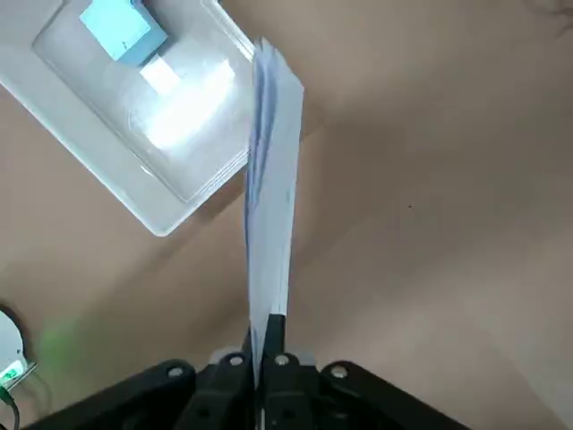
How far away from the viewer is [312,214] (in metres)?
0.52

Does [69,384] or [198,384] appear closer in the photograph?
[198,384]

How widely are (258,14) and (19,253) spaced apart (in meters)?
0.53

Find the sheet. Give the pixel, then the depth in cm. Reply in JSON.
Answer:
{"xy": [271, 179], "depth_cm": 15.4}

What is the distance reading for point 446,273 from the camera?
54.1 cm

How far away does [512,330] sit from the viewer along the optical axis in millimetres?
566

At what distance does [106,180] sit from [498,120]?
20.43 inches

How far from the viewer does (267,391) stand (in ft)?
0.31

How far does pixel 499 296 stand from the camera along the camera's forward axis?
54.9 centimetres

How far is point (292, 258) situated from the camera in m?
0.54

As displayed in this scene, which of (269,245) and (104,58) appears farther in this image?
(104,58)

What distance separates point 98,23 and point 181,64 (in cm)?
10.3

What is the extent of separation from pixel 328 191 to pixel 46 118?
368mm

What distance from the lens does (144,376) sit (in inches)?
3.94

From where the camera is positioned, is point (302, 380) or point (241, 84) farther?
point (241, 84)

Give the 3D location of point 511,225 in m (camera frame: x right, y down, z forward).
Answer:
(0.332, 0.008, 0.512)

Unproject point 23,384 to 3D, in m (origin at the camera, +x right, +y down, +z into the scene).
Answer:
(-0.500, 0.312, 0.653)

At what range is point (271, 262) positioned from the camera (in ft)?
0.52
